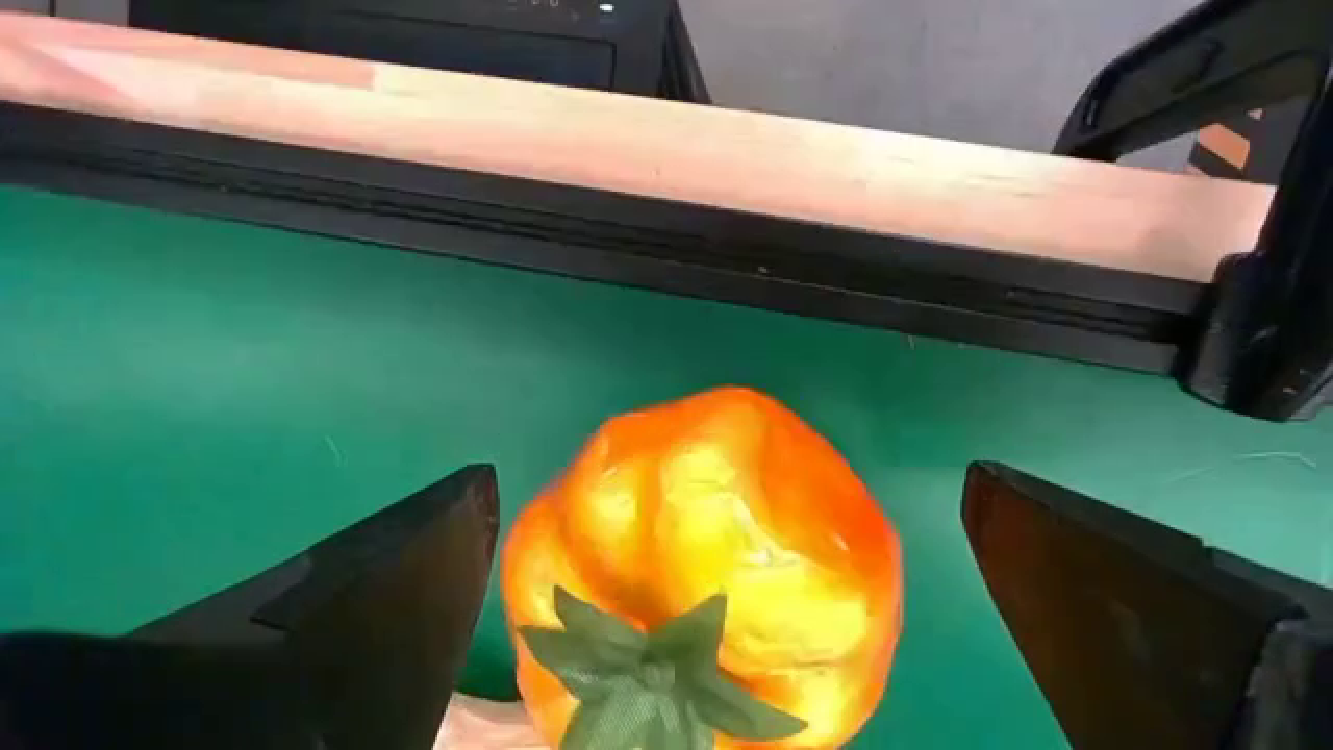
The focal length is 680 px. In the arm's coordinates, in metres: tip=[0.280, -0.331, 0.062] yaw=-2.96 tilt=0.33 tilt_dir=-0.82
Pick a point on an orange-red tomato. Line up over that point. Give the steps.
Orange-red tomato: pixel (709, 553)
Going straight down, the gripper lands at: (745, 482)
Offset right in the picture: about -0.005 m
Offset up in the picture: about -0.011 m
Picture right, in the arm's axes = (cos(yaw), sin(yaw)) = (cos(-2.96), sin(-2.96)) = (-0.984, -0.181)
Picture up, in the arm's axes = (-sin(yaw), cos(yaw)) = (0.181, -0.984)
Move = offset right * picture right + offset up * picture up = -0.005 * (-0.984, -0.181) + (-0.011) * (0.181, -0.984) = (0.003, 0.012) m
Goal = tip + move = (0.280, -0.331) + (0.003, 0.012) = (0.283, -0.319) m
Length of the move = sqrt(0.003^2 + 0.012^2) = 0.012 m
Lined up already (within 0.02 m)? 0.012 < 0.02, so yes
